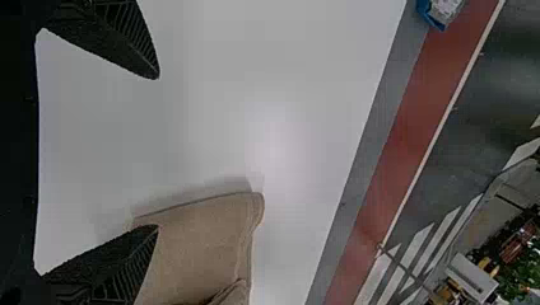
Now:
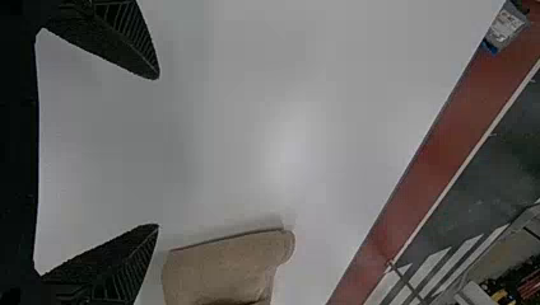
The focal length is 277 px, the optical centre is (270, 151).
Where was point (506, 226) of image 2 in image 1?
[480, 196]
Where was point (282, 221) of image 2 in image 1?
[249, 184]
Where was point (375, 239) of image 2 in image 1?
[361, 225]
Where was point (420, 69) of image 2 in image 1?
[359, 16]
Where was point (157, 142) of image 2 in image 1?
[107, 97]
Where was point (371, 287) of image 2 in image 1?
[365, 274]
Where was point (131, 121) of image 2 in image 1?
[76, 72]
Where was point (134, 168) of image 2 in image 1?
[87, 126]
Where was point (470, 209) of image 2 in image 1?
[446, 183]
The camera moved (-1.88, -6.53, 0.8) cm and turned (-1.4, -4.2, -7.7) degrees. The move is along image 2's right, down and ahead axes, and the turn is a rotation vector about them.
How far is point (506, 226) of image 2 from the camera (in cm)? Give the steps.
Match in image 1: (480, 196)
Lens distortion: small
With the camera's turn undone = (480, 196) rotated by (1.4, 4.2, 7.7) degrees = (505, 222)
Disparity in y = 222 − 226 = -4 px, too small to triangulate
Depth by eye ≈ 497.0 cm
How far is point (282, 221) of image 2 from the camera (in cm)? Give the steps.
Match in image 1: (249, 184)
Lens distortion: small
With the camera's turn undone = (249, 184) rotated by (1.4, 4.2, 7.7) degrees = (266, 175)
Disparity in y = 175 − 221 = -46 px
Pixels from centre = 175 − 151 = 24 px
Depth = (focal length × move down − pixels from centre × move ahead) / disparity = (277 × (-6.53) − 24 × 0.8) / (-46) = (-1808.81 − 19.2) / (-46) = -1828.01 / (-46) = 39.7 cm
